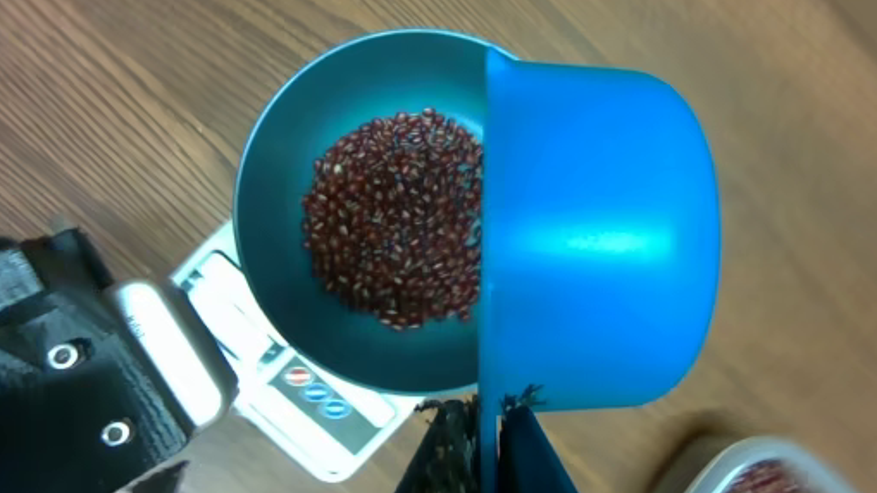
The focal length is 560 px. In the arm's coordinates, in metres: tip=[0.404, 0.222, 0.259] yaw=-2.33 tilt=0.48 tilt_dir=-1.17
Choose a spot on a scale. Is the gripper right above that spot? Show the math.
Scale: pixel (329, 419)
Going straight down, the gripper lands at: (420, 291)
Offset right in the picture: about -0.050 m
Offset up in the picture: about -0.076 m
Picture right, in the arm's axes = (cos(yaw), sin(yaw)) = (cos(-2.33), sin(-2.33)) = (-0.688, -0.725)
Picture up, in the arm's axes = (-sin(yaw), cos(yaw)) = (0.725, -0.688)
Move = offset right * picture right + offset up * picture up = -0.050 * (-0.688, -0.725) + (-0.076) * (0.725, -0.688) = (-0.021, 0.089) m
New position = tip + move = (0.404, 0.222) + (-0.021, 0.089) = (0.383, 0.311) m
Length of the move = sqrt((-0.021)^2 + 0.089^2) = 0.091 m
Lined up (within 0.02 m)? 0.091 >= 0.02, so no
